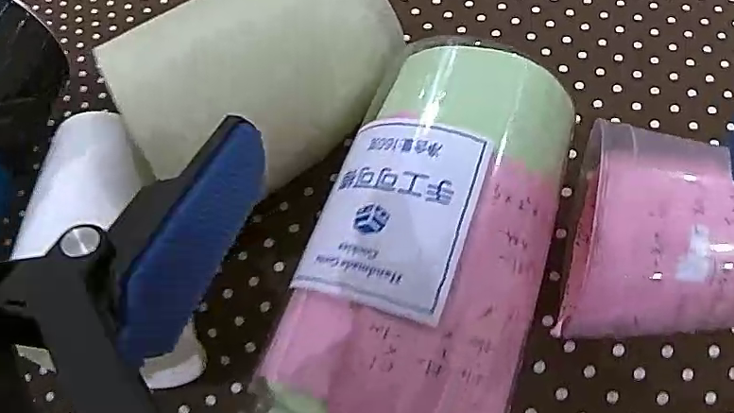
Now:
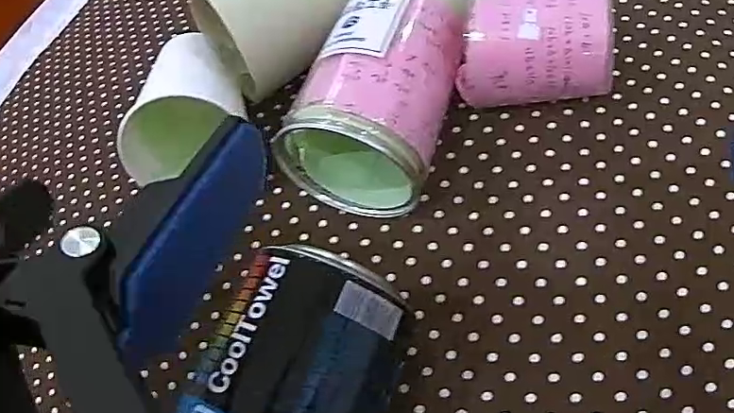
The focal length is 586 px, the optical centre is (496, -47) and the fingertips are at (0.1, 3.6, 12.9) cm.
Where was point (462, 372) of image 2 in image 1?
out of view
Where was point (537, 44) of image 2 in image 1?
[700, 289]
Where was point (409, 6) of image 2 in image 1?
[481, 194]
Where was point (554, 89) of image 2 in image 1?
[704, 325]
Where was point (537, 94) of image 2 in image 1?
[674, 328]
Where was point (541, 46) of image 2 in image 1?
[706, 291]
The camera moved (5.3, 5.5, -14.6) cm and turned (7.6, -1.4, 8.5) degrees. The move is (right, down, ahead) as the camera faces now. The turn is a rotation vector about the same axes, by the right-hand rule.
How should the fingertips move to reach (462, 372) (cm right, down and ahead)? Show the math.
Same point in image 1: out of view, so can't triangulate
Depth by eye ≈ 18.1 cm
Right of the camera ≈ -1.3 cm
Down from the camera ≈ 16.0 cm
Offset = (right, down, depth) - fingertips = (-1.3, 16.0, 18.1) - (0.1, 3.6, 12.9) = (-1.4, 12.4, 5.2) cm
Would the fingertips close on that exact spot? no
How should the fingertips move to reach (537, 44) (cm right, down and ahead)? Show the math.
Same point in image 1: (700, 289)
Lens distortion: too large to triangulate
Depth by eye ≈ 26.3 cm
Right of the camera = (x - centre x) × depth / focal length = (537 - 496) × 26.3 / 586 = 1.8 cm
Down from the camera = (y - centre y) × depth / focal length = (44 - (-47)) × 26.3 / 586 = 4.1 cm
Offset = (right, down, depth) - fingertips = (1.8, 4.1, 26.3) - (0.1, 3.6, 12.9) = (1.7, 0.5, 13.4) cm
Would the fingertips close on that exact spot? no
